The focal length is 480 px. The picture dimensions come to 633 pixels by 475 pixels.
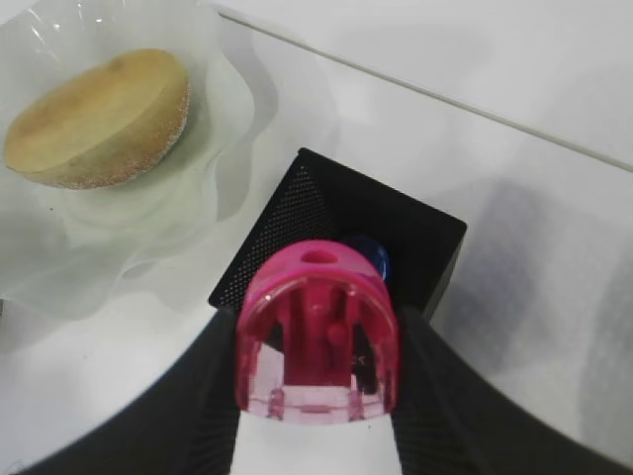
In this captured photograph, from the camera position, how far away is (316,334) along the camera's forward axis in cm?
10.5

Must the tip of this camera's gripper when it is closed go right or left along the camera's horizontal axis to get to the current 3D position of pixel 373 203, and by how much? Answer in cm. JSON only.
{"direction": "right", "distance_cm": 2.3}

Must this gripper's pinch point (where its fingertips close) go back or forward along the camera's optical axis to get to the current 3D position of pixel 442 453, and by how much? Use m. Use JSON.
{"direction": "back", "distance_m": 0.048}

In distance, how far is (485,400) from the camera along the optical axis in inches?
3.04

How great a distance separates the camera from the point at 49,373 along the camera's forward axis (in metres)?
0.303

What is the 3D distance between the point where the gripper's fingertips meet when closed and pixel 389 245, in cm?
14.2

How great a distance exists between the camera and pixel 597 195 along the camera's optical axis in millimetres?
276

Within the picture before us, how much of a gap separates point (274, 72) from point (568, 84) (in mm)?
191

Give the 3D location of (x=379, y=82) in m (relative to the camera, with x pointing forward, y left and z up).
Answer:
(0.326, -0.041, 0.091)

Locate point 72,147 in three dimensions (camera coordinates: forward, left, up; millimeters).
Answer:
(282, 142, 41)

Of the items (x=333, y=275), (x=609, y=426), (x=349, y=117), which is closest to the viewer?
(x=333, y=275)

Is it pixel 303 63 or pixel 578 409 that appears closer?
pixel 578 409

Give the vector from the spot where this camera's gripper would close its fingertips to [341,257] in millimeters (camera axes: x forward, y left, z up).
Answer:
(-13, -6, 17)

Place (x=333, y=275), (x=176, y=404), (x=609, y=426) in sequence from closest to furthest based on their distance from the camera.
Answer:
(x=176, y=404), (x=333, y=275), (x=609, y=426)

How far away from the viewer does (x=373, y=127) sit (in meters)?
0.317

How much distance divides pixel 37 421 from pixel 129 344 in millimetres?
70

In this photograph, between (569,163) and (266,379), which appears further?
(569,163)

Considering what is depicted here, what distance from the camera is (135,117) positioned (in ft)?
0.936

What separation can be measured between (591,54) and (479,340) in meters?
0.191

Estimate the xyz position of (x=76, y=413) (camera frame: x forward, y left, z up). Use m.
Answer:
(0.291, 0.144, -0.116)

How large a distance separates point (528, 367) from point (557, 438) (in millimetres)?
207

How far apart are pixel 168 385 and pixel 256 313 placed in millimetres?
26

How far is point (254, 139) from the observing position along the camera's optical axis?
331 millimetres

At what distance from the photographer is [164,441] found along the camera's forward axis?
67 mm

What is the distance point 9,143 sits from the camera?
287mm

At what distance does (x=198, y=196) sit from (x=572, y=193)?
0.745ft
